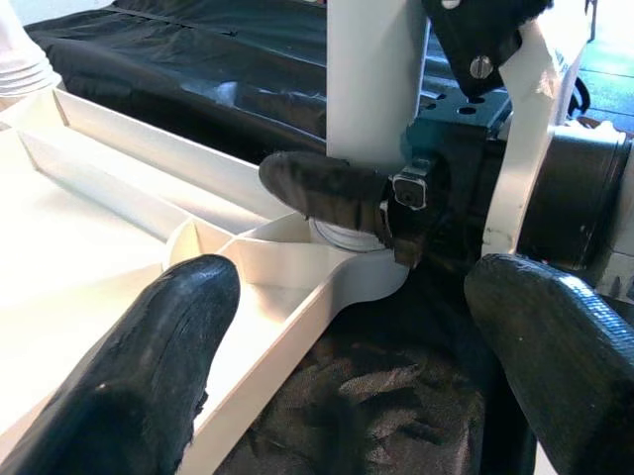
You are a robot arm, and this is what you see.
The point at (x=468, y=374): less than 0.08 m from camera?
No
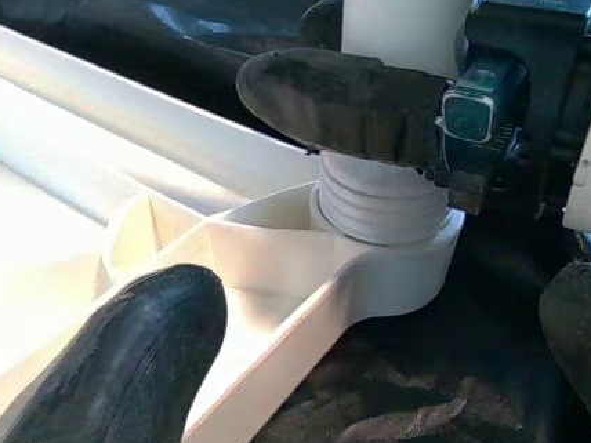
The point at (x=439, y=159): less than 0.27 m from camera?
Yes
